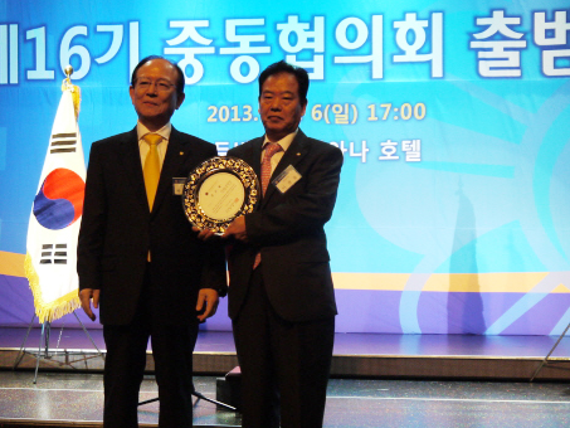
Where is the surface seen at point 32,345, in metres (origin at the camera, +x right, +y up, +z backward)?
(-1.69, -0.88, -4.85)

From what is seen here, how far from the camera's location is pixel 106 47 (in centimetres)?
602

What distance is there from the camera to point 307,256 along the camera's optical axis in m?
2.20

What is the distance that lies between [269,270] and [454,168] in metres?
3.81

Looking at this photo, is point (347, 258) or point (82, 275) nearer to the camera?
point (82, 275)

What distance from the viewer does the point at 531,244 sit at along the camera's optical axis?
5643 millimetres

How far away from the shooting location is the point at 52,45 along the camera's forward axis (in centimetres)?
605

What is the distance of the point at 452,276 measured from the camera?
568 cm

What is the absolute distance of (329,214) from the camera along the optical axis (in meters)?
2.24

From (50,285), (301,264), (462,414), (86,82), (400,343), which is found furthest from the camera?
(86,82)

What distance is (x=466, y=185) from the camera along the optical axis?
5.70m

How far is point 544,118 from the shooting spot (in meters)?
5.72

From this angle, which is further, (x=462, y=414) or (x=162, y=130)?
(x=462, y=414)

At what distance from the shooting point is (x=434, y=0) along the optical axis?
5826mm

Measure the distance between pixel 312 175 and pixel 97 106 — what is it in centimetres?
413

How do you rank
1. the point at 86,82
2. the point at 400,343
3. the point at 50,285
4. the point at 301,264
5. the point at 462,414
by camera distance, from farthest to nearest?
the point at 86,82 > the point at 400,343 > the point at 50,285 > the point at 462,414 > the point at 301,264

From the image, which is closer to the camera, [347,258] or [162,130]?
[162,130]

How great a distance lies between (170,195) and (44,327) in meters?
2.43

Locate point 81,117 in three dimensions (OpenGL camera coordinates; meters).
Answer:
(-1.66, 0.78, -6.02)

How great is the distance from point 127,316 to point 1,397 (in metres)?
1.74

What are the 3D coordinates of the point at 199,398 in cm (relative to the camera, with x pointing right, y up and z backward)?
(-40, -86, -343)

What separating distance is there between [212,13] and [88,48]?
1.04 m

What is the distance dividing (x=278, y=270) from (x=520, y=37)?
4.28 m
